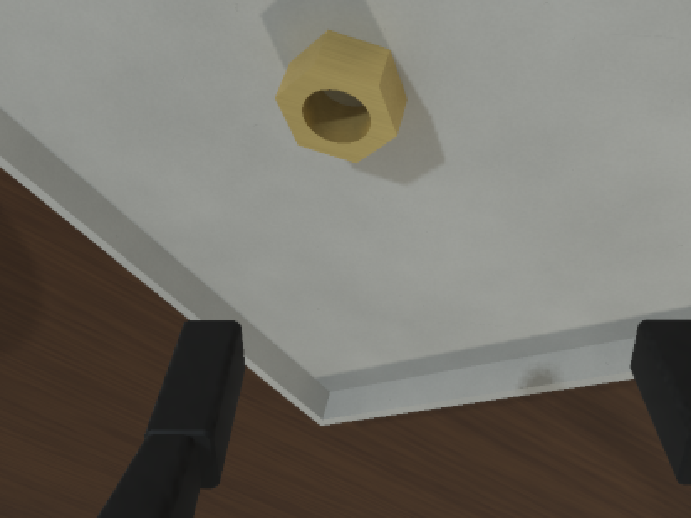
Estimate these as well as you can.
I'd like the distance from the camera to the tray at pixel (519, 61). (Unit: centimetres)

18.3 cm

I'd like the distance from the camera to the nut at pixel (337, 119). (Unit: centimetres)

20.2 cm

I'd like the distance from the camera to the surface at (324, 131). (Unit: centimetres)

19.8 cm

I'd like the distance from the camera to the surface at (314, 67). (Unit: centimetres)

18.1 cm

